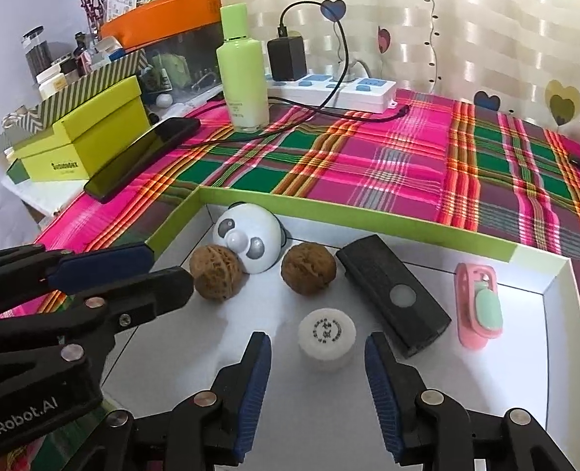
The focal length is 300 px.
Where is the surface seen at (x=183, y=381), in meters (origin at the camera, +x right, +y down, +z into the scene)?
(-0.058, 0.075, 0.139)

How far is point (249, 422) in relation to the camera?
0.074 m

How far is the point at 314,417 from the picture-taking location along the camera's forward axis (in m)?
0.118

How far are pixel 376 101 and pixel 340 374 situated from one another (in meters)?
0.314

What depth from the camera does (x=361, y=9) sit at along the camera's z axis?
38.7 centimetres

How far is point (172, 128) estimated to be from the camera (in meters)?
0.354

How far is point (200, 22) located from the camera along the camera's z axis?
419mm

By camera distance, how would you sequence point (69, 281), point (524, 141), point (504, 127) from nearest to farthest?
point (69, 281)
point (524, 141)
point (504, 127)

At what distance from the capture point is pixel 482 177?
228mm

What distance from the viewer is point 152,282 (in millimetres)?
111

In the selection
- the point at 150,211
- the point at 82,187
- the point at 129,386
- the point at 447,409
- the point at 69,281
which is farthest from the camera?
the point at 82,187

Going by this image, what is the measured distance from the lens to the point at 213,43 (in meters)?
0.478

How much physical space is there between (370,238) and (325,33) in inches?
18.52

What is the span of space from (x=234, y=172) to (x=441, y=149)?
20.1 centimetres

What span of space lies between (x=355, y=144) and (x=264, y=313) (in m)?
0.191

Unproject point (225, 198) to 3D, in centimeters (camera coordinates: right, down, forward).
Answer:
(-4.3, -2.5, 19.9)

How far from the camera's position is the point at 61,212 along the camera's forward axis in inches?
11.93

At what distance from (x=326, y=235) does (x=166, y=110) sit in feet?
1.523

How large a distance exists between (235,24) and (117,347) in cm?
30.9

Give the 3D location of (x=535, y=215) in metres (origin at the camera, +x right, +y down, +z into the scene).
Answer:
(0.197, -0.022, 0.185)

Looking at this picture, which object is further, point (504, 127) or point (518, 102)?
point (518, 102)

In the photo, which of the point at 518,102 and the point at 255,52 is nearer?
the point at 255,52
